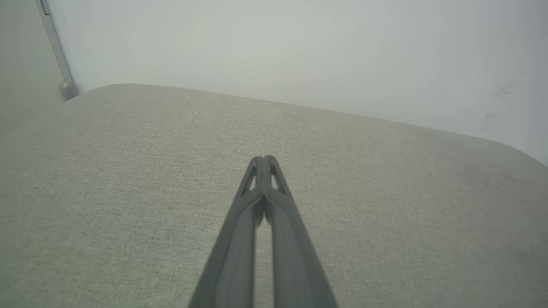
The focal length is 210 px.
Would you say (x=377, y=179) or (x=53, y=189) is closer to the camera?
(x=53, y=189)

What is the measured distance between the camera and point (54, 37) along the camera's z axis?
583mm

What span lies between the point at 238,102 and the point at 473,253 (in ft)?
1.43

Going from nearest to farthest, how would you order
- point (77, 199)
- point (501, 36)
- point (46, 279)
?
1. point (46, 279)
2. point (77, 199)
3. point (501, 36)

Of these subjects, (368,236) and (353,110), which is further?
(353,110)

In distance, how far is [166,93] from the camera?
0.43m

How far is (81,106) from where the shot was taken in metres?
0.35

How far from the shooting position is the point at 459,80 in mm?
618

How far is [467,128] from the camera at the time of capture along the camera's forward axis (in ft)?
2.33

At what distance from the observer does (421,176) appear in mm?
309

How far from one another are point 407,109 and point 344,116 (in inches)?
14.14

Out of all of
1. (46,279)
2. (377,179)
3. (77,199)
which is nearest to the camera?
(46,279)

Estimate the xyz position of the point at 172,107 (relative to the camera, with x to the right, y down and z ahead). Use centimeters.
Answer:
(-18.0, -7.1, 37.4)

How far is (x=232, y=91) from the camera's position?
2.184ft

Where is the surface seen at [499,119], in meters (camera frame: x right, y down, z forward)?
(0.785, -0.093, 0.683)

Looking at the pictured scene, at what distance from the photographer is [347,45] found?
576 mm

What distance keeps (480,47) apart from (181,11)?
83.8 centimetres

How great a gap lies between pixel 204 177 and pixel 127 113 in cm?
20.4

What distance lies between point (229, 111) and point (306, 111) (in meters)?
0.17

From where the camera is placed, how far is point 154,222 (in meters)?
0.19

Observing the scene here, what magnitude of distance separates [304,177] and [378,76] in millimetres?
514

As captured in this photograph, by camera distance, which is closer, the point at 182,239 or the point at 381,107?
the point at 182,239

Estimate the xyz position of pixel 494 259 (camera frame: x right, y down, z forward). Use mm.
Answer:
(250, 128, 218)
